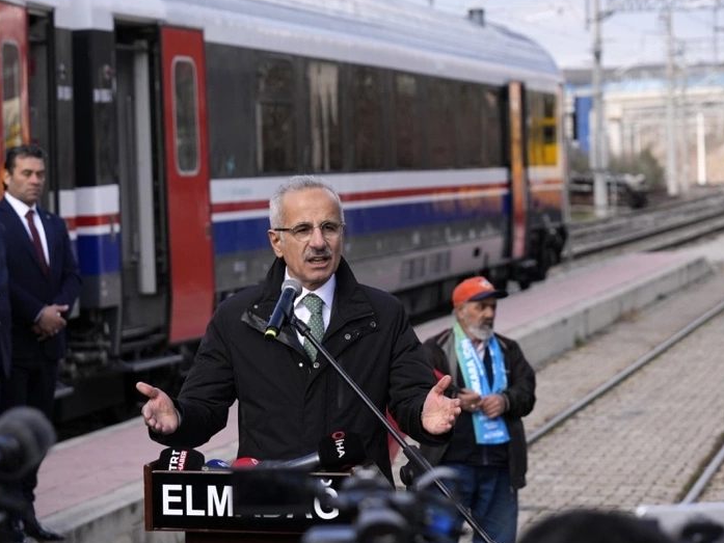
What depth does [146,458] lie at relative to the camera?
1032 cm

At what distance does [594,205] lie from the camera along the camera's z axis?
60099mm

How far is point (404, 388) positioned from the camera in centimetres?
547

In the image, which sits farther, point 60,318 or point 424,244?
point 424,244

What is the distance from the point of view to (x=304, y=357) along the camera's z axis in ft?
17.5

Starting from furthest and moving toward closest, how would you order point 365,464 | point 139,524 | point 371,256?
point 371,256 → point 139,524 → point 365,464

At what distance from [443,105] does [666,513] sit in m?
18.8

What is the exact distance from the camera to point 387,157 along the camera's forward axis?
19686 millimetres

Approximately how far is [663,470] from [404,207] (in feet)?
26.1

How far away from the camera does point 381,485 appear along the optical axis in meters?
2.79

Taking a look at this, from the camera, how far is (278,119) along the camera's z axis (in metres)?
16.4

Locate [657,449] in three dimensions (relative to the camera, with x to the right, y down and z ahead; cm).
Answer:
(222, 134, 1354)

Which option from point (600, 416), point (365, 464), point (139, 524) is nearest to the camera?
point (365, 464)

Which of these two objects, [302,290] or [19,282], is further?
[19,282]

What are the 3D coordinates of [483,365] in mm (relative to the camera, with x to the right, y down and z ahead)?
(535, 416, 7908)

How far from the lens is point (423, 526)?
272 centimetres

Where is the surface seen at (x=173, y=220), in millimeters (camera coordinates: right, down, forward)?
(-1458, -395, 13886)

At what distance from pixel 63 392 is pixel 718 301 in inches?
624

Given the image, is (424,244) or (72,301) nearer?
(72,301)

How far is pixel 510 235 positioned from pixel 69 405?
41.6 ft

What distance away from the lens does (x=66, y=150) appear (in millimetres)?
12654

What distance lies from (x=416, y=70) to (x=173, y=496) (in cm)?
1622

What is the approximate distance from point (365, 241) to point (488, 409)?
1116 cm
